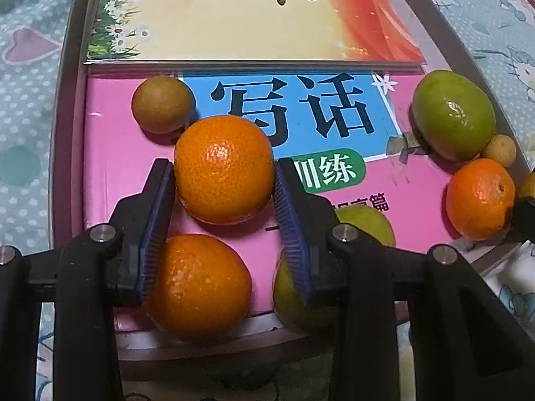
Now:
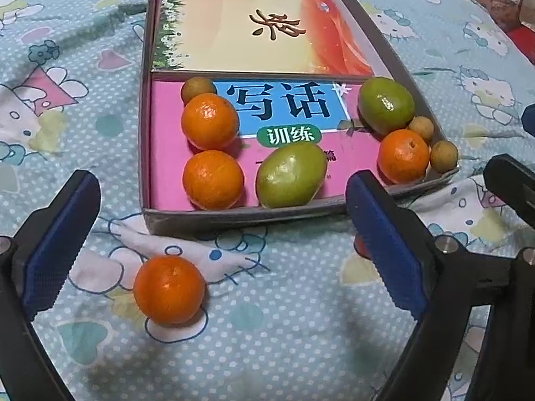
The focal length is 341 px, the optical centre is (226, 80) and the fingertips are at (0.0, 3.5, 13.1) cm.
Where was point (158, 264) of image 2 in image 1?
out of view
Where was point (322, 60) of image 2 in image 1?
[356, 37]
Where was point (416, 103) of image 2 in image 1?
[496, 114]
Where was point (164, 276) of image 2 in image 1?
out of view
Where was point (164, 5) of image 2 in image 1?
out of view
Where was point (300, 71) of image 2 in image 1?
[325, 56]
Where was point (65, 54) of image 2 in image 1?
out of view
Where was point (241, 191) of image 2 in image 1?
[248, 297]
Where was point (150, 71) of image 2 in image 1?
[82, 62]
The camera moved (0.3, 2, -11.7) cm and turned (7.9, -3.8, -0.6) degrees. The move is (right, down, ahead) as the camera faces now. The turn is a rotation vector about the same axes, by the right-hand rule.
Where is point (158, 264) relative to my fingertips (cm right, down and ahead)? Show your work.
In image 1: out of view, so can't triangulate
Depth ≈ 15.7 cm
Right of the camera ≈ -3.6 cm
Down from the camera ≈ 9.6 cm
From the fingertips = (right, down, depth) − fingertips = (-3.6, 9.6, 15.7) − (0.0, 3.5, 13.1) = (-3.6, 6.1, 2.6) cm
Would closing now pinch that exact spot? no
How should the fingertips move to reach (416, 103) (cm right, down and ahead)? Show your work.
In image 1: (496, 114)
Lens distortion: too large to triangulate
Depth ≈ 26.6 cm
Right of the camera ≈ 16.7 cm
Down from the camera ≈ 2.0 cm
From the fingertips = (right, down, depth) − fingertips = (16.7, 2.0, 26.6) − (0.0, 3.5, 13.1) = (16.7, -1.5, 13.5) cm
Would closing now pinch that exact spot? no
